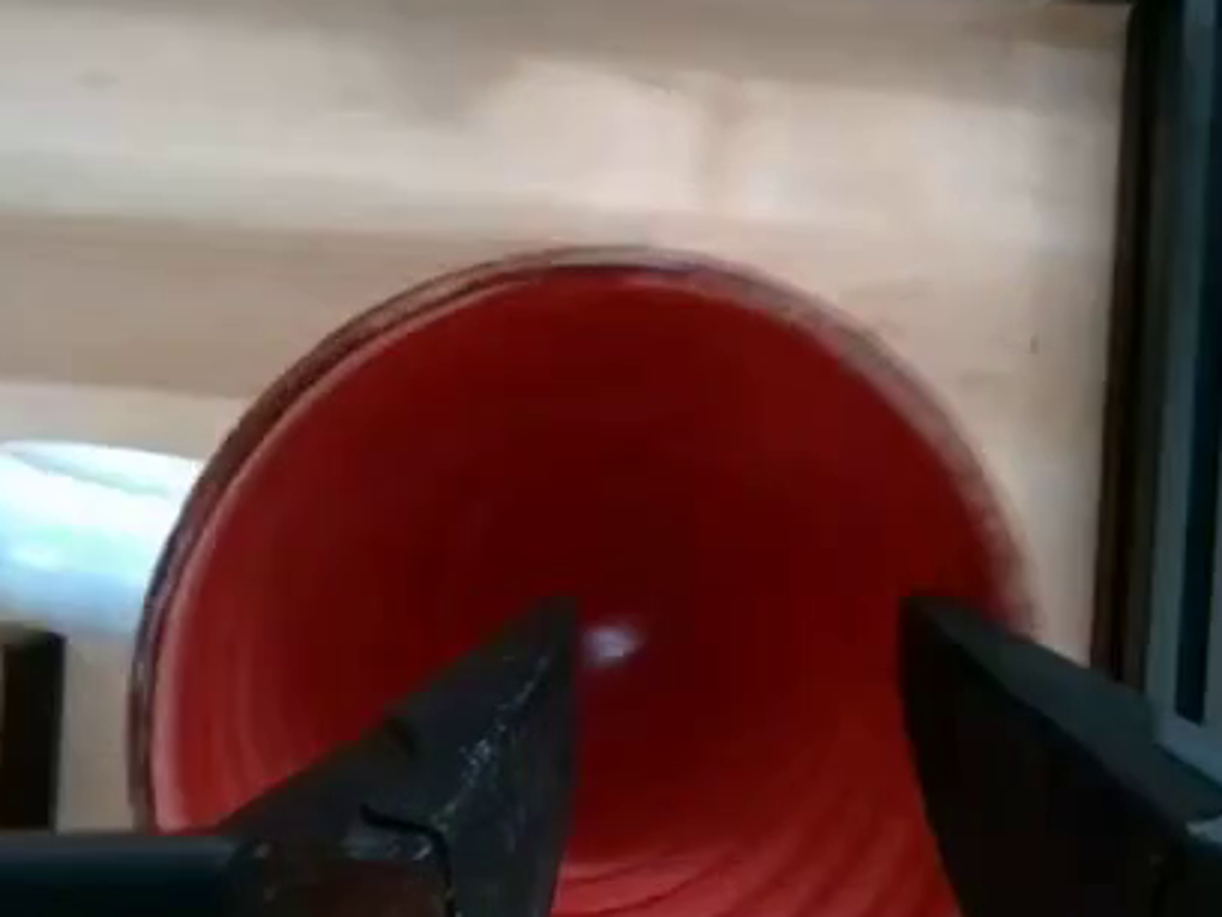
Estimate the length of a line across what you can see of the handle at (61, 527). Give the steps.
Physical size: about 3.3 cm
Edge pixels: (38, 620), (82, 446)
Size in the image = sqrt((82 - 38)^2 + (620 - 446)^2) = 179 px
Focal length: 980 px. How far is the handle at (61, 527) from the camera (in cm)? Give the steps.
Depth = focal length * physical size / size in the image = 980 * 3.3 / 179 = 18.1 cm
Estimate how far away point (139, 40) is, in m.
0.188
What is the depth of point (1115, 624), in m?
0.205
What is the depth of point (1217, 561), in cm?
19.3
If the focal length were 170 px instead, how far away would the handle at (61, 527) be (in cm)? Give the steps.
Depth = focal length * physical size / size in the image = 170 * 3.3 / 179 = 3.1 cm
